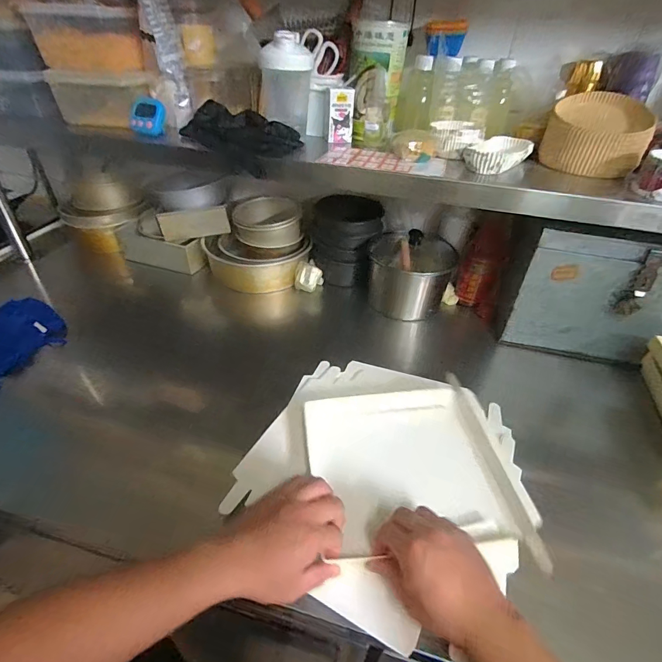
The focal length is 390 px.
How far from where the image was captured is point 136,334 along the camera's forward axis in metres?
1.265

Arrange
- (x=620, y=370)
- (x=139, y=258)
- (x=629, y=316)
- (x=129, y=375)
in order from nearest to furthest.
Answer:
1. (x=629, y=316)
2. (x=620, y=370)
3. (x=139, y=258)
4. (x=129, y=375)

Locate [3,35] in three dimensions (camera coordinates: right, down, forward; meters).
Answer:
(-0.597, -0.540, 0.713)

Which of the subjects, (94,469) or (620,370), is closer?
(620,370)

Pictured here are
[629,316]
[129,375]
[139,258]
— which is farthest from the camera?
[129,375]

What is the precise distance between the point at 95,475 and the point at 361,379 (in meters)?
1.160

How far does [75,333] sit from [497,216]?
1.190 metres

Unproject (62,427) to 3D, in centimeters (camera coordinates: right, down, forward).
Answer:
(-86.1, 30.9, 125.4)

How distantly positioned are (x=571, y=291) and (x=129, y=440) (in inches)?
55.96

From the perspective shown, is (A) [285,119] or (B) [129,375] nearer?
(A) [285,119]

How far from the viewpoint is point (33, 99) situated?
2.588 feet

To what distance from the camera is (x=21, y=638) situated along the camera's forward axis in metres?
0.309

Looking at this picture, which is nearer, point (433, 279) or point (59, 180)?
point (433, 279)

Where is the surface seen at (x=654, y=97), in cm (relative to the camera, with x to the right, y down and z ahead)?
(56.0, -40.4, 67.6)

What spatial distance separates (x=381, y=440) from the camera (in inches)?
22.04

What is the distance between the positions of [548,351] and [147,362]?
1.208 meters

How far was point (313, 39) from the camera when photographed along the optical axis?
2.220ft

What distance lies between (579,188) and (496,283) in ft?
0.768

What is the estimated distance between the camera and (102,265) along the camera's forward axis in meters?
1.036

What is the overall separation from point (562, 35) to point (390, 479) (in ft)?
2.629

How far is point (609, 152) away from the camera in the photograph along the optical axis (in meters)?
0.606

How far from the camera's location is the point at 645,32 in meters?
0.637

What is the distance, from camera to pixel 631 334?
0.710 metres
